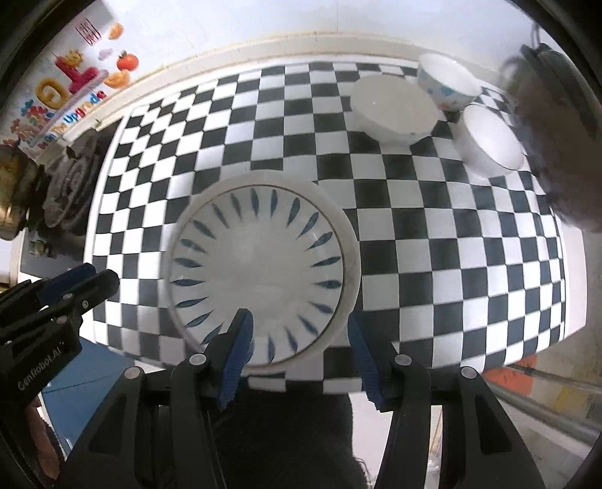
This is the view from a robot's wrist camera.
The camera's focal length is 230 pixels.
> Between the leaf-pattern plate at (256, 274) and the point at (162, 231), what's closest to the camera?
That would be the leaf-pattern plate at (256, 274).
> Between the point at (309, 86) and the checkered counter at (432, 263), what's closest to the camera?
That would be the checkered counter at (432, 263).
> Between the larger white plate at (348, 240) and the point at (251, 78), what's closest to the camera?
That would be the larger white plate at (348, 240).
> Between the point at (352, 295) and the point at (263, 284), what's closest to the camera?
That would be the point at (352, 295).
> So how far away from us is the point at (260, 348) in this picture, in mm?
Around 201 mm.
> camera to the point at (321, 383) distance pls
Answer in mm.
It's about 215 mm away.
